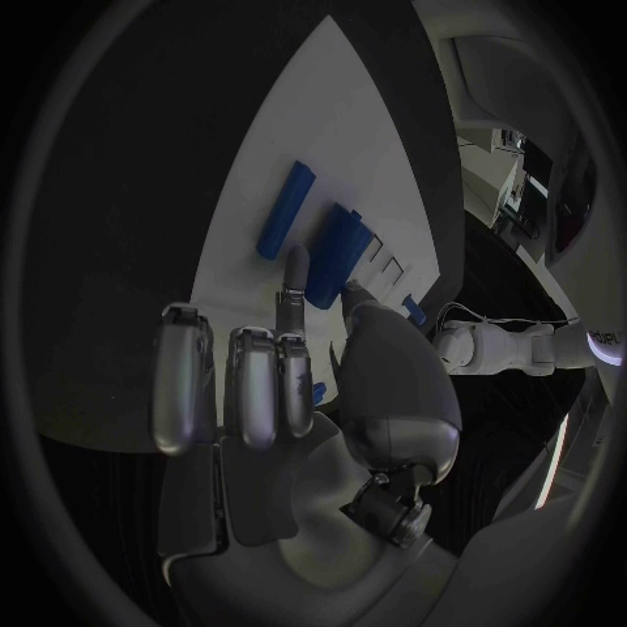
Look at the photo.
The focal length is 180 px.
lens-to-point at column 180, row 238 distance - 0.086 meters.
measured depth of the thin bar at pixel column 286, row 208 - 0.093 meters.
nearest pick (the point at column 222, row 146, the point at column 391, row 256) - The point at column 222, row 146.
the thick cylinder at pixel column 336, row 247 camera distance - 0.113 meters.
the thin bar at pixel column 286, row 208 distance from the thick cylinder at pixel column 336, row 247 - 0.039 meters.
camera range to the point at column 293, row 196 - 0.091 meters.
the point at column 320, row 243 depth - 0.120 meters.
